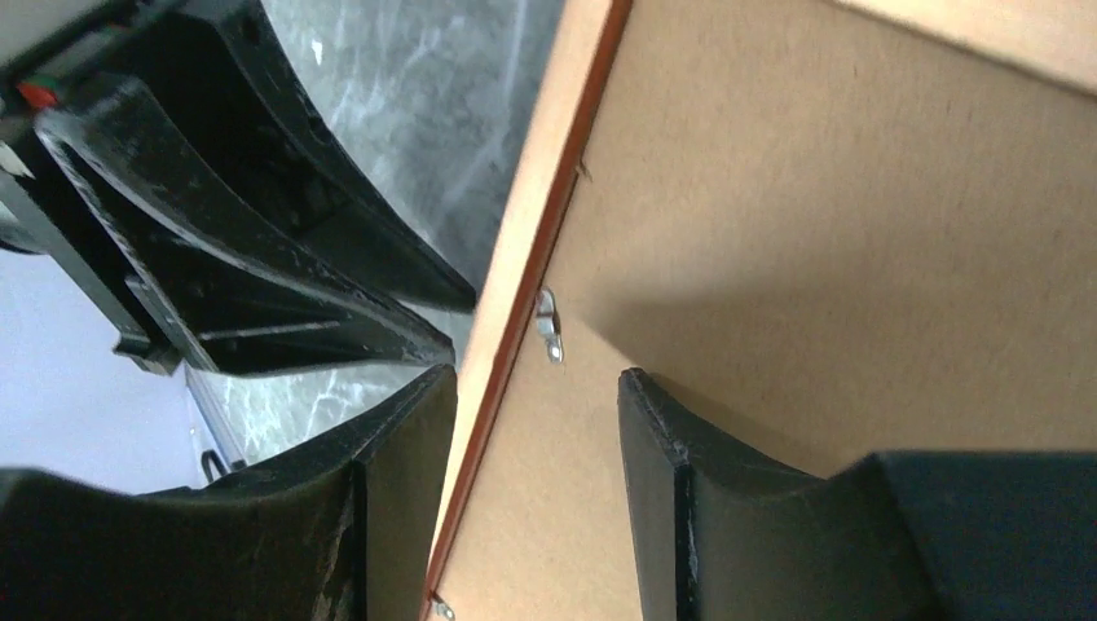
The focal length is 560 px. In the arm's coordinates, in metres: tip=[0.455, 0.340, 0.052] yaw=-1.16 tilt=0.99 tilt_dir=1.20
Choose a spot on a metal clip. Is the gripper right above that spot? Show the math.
Metal clip: at (546, 317)
Spot straight below the gripper: (597, 359)
Gap right in the image: about -0.019 m
Gap up in the image: about 0.009 m
Image right, in the arm's axes = (cos(yaw), sin(yaw)) = (cos(-1.16), sin(-1.16)) = (0.399, -0.917)
Image up, in the arm's axes = (-sin(yaw), cos(yaw)) = (0.917, 0.399)
Move = gap right * image right + gap up * image up = -0.019 * (0.399, -0.917) + 0.009 * (0.917, 0.399) = (0.001, 0.021) m
Goal = tip + move = (0.455, 0.340) + (0.001, 0.021) = (0.456, 0.361) m
Distance to move = sqrt(0.001^2 + 0.021^2) = 0.021 m
Lined up (within 0.02 m)? 0.021 >= 0.02, so no
